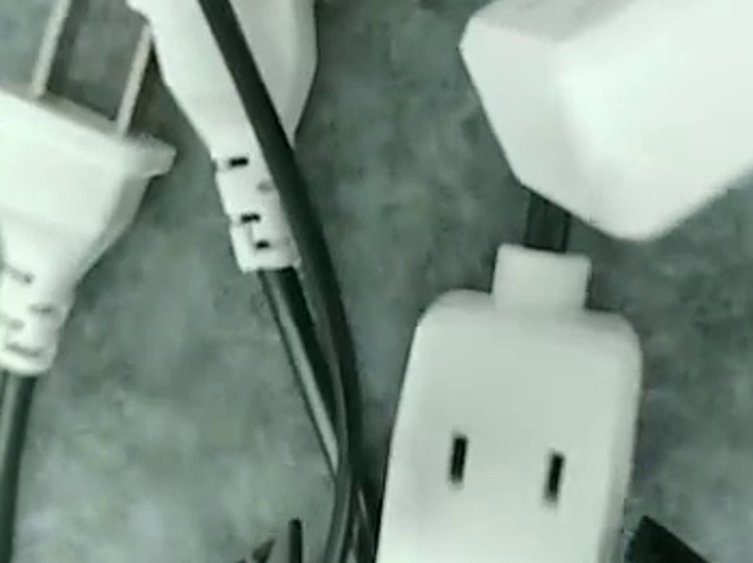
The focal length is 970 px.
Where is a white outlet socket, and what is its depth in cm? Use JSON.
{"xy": [504, 503], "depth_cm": 11.9}
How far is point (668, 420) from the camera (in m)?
0.133
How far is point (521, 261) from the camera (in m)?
0.119
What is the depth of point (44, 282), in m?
0.138
